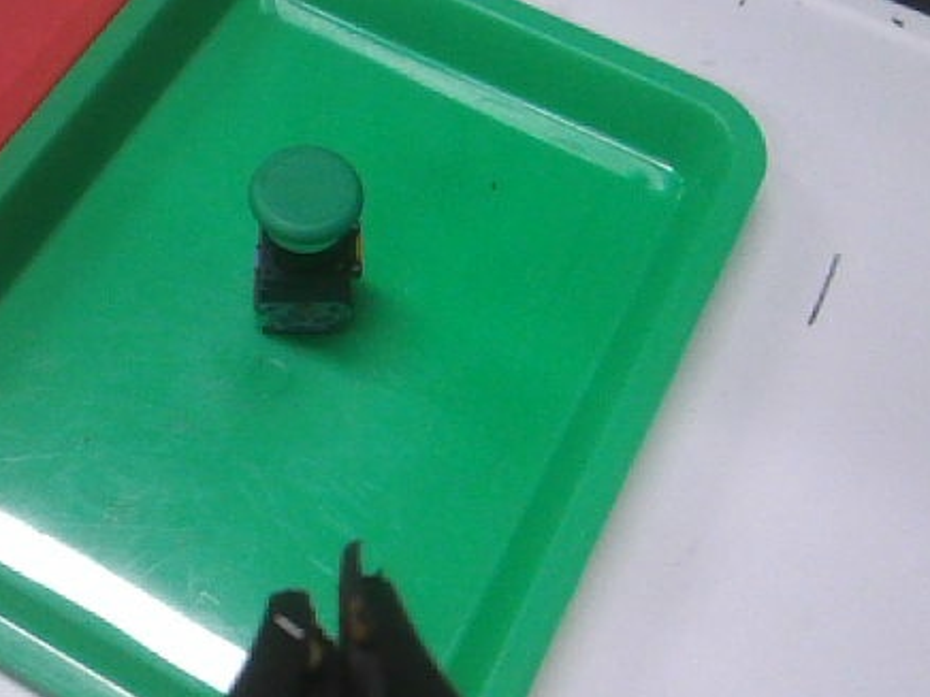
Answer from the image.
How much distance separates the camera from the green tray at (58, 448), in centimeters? Roughly 37.4 cm.
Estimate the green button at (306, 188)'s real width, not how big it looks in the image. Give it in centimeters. About 3.6 cm, judging by the image.
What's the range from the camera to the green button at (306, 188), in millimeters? That's 338 mm.
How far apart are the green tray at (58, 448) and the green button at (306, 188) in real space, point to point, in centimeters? ~12.9 cm
